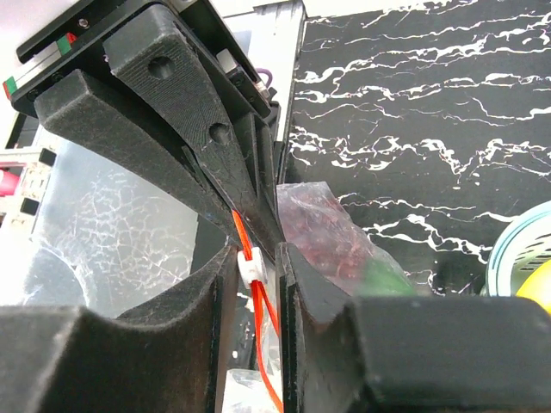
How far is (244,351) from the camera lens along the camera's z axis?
0.450m

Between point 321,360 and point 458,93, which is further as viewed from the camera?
point 458,93

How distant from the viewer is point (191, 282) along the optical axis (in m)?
0.095

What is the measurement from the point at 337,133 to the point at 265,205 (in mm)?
367

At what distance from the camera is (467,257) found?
396mm

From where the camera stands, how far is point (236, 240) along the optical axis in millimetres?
160

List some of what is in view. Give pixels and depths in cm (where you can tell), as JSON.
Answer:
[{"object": "white slider", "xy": [252, 268], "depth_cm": 13.7}, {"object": "green fruit", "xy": [380, 280]}]

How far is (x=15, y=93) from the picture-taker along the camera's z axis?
0.350ft

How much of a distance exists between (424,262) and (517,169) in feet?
0.527

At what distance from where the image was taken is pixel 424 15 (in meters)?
0.515

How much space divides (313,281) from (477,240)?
1.245 feet

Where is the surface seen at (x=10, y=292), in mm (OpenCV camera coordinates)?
(-496, 154, 626)

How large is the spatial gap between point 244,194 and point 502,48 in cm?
49.9

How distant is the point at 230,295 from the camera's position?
111mm

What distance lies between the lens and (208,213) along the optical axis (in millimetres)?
151

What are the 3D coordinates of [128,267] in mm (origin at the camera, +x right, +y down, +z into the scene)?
(-242, 94, 553)

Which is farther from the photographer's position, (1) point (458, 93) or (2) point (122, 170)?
(2) point (122, 170)

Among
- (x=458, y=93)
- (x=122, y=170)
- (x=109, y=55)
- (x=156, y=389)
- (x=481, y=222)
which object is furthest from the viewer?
(x=122, y=170)
